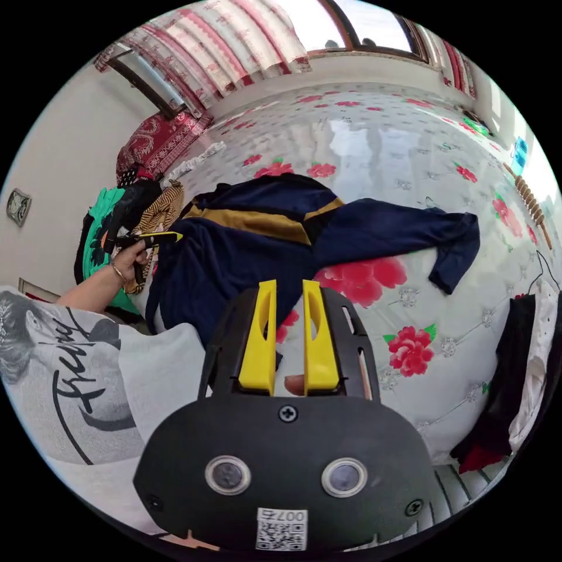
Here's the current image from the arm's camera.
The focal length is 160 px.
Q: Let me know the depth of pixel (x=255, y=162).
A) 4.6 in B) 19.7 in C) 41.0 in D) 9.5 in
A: B) 19.7 in
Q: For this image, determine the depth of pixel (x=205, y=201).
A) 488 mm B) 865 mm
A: A) 488 mm
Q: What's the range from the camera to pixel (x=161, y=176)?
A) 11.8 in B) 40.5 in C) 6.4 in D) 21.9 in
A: B) 40.5 in
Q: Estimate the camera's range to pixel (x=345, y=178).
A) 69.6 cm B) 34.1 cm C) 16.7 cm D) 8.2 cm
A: B) 34.1 cm
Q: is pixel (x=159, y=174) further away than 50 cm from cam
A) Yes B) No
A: A) Yes
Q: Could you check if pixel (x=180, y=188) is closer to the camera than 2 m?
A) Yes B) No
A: A) Yes
